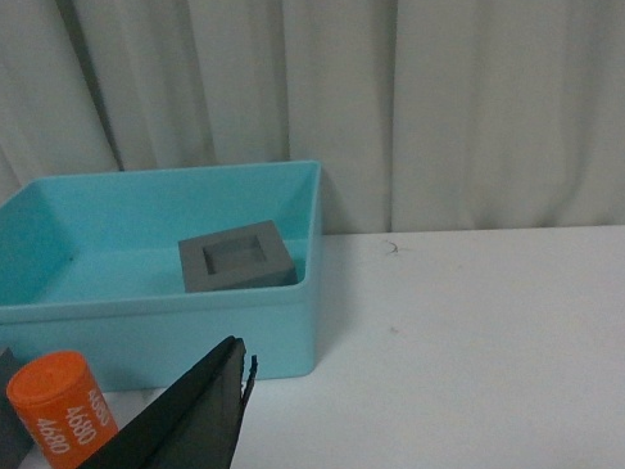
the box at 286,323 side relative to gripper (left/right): left
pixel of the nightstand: not visible
